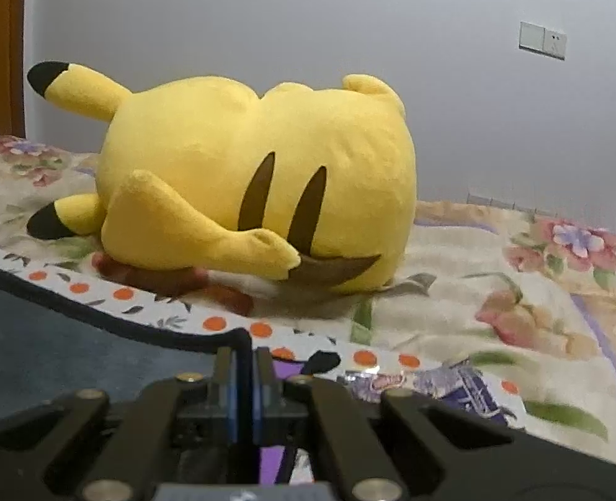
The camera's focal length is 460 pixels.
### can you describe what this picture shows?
a big yellow pikachu-like plush lies on its side on a floral bedspread, with a crinkly wrapper nearby, a pale wall behind and dark gripper parts in the foreground.

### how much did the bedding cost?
can't tell from the photo

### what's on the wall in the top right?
a white switch and socket panel

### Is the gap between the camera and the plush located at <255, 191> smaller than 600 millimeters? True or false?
True.

